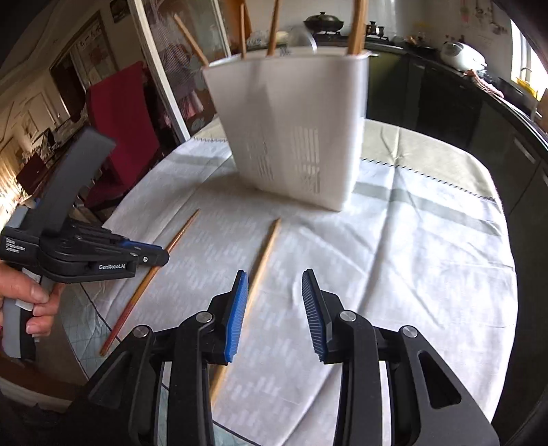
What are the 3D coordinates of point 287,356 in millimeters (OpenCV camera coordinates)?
(12, 102, 143)

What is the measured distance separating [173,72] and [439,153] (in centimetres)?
105.1

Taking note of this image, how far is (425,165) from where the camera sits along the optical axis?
0.243m

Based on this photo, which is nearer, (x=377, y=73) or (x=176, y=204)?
(x=176, y=204)

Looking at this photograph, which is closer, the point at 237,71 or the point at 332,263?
the point at 237,71

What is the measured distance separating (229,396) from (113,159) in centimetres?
102.6

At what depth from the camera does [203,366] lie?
0.178ft

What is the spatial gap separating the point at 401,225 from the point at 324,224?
8.5cm

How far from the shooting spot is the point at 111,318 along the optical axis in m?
0.179

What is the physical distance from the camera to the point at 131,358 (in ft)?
0.168

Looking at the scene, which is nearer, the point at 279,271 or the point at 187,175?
the point at 279,271

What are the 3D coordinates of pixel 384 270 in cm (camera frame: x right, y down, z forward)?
(10.2, 4.0, 17.0)

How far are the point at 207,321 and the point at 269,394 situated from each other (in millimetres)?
108

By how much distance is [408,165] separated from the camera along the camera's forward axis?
0.811ft

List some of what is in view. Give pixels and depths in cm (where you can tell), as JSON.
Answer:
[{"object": "black pot", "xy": [324, 21]}, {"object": "white rice cooker", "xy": [462, 55]}, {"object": "pale tablecloth", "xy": [393, 247], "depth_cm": 18.1}, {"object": "red chair", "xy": [126, 113], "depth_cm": 73.7}]

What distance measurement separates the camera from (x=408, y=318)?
0.454 ft

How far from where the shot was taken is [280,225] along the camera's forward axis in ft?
0.724

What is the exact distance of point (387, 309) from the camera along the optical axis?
14.9 cm
